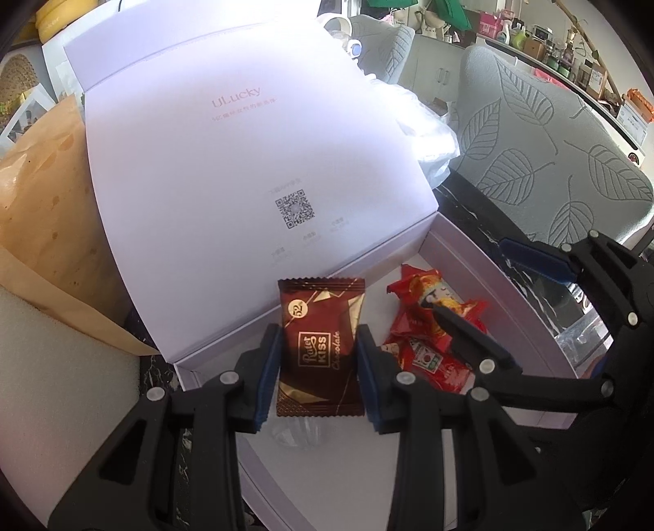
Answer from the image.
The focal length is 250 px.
From the viewpoint of this photo, the brown Ratet Kiss chocolate packet seen at [321, 347] is 4.5 inches away.
In this photo, of the point at [125, 120] and the open white box seen at [491, 282], the one closer to the camera is the point at [125, 120].
Between the point at [125, 195] and the point at [446, 66], the one that comes first in depth is the point at [125, 195].
The distance from the camera to the point at [231, 254] is 5.3 inches.
